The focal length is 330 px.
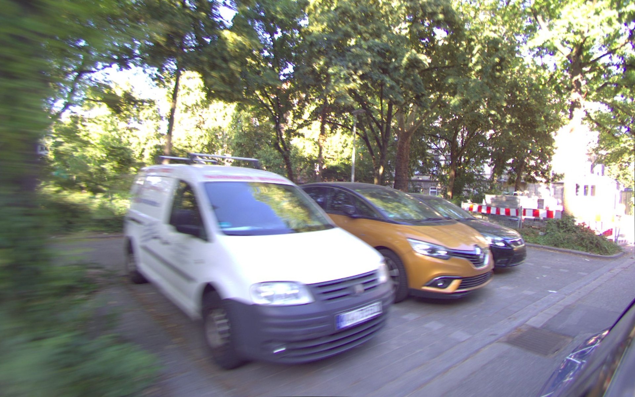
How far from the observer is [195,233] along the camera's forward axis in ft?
10.7

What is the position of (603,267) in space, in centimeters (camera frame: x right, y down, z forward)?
(629, 153, 712)

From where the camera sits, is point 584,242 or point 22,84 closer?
point 22,84

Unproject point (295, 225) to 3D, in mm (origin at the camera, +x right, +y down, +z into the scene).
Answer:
(-201, 338, 3737)

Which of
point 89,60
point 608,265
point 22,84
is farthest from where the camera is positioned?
point 608,265

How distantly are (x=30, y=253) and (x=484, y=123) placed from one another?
2243cm

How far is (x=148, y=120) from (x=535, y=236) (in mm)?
48869

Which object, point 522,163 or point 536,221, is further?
point 522,163

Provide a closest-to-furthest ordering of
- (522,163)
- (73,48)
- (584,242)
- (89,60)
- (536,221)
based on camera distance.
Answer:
(73,48), (89,60), (584,242), (536,221), (522,163)

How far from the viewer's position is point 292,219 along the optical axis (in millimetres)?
3781

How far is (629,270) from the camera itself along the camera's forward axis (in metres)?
6.98

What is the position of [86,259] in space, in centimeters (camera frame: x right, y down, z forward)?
(-419, 115, 607)

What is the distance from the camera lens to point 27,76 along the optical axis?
1806 mm

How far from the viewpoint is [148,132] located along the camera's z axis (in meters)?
43.4

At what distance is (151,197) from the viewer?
4562 millimetres

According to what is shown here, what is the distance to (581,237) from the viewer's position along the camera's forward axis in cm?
918

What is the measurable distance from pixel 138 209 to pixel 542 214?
1220 cm

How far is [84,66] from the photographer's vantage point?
84.8 inches

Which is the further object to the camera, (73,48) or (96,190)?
(96,190)

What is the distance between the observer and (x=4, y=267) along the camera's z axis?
5361 mm

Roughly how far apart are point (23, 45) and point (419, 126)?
75.6 ft

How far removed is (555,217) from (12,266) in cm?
1337

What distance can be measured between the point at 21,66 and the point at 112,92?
408mm
